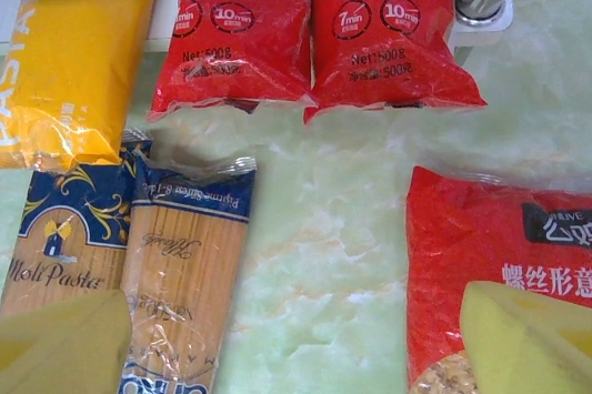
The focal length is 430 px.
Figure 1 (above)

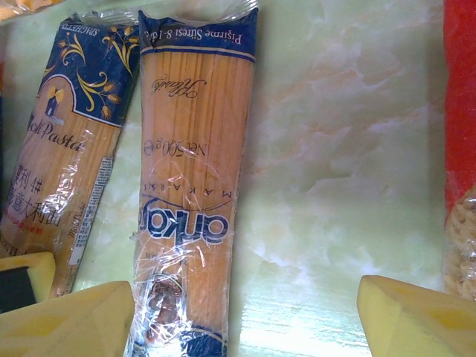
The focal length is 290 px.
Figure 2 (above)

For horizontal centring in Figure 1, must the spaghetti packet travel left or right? Right
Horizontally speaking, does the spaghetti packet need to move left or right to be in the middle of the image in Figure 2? Right
